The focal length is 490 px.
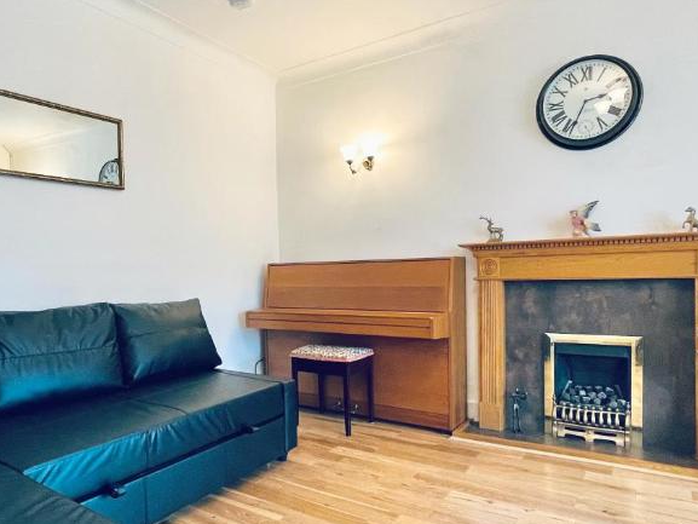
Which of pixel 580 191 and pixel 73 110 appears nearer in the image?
pixel 73 110

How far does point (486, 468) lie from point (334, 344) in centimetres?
143

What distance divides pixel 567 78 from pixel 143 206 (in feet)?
9.17

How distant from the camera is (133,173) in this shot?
3.00m

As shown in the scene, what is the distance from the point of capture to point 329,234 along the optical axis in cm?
408

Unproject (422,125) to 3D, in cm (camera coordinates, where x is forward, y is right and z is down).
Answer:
(374, 50, -99)

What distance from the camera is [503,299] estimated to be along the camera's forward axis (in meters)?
3.41

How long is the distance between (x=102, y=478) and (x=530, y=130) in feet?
10.4

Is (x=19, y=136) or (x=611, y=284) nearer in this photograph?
(x=19, y=136)

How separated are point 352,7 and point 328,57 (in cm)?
73

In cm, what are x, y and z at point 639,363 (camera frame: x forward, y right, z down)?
(308, 166, 61)

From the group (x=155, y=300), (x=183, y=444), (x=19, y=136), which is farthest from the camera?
(x=155, y=300)

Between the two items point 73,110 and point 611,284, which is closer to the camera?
point 73,110

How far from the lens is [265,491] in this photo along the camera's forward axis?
2.30 metres

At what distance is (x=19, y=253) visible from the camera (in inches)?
93.4

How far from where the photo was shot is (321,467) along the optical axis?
2.61 m

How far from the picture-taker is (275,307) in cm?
392

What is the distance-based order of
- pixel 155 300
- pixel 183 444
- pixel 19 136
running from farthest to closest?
pixel 155 300 > pixel 19 136 > pixel 183 444

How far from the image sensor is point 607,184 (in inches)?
126

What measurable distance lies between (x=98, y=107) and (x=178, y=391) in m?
1.77

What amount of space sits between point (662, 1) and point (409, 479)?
9.78ft

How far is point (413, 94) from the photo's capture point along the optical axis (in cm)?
377

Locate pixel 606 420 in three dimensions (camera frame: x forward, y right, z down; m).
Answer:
(3.15, 1.53, 0.98)
